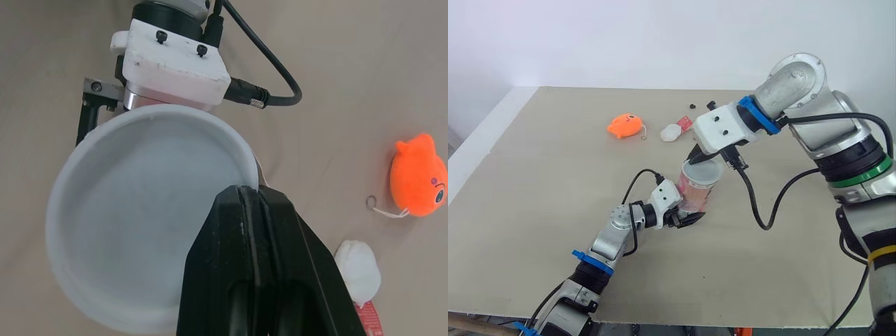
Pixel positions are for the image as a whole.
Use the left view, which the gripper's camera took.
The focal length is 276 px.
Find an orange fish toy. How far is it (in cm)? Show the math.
Pixel: (419, 176)
Edge pixels: (397, 218), (435, 144)
Apparent size = sqrt((435 - 397)^2 + (218 - 144)^2) = 83 px
Real size ≈ 10.7 cm
Distance = focal length * real size / apparent size = 276 * 10.7 / 83 = 35.6 cm
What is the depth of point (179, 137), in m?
0.098
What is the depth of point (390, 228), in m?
0.372
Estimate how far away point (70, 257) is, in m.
0.083
